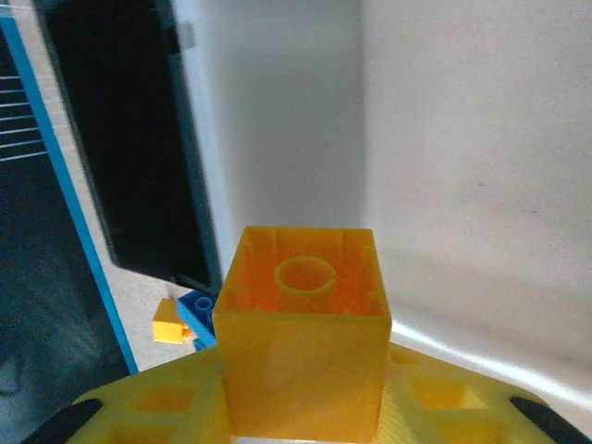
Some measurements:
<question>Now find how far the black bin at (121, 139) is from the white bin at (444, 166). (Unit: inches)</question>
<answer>approx 6.4 in</answer>
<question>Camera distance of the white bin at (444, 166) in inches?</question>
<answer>Roughly 5.5 in.</answer>
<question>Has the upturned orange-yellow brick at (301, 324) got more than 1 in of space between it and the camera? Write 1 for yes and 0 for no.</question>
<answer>1</answer>
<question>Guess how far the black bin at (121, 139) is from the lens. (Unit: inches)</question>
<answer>Estimated at 7.6 in.</answer>
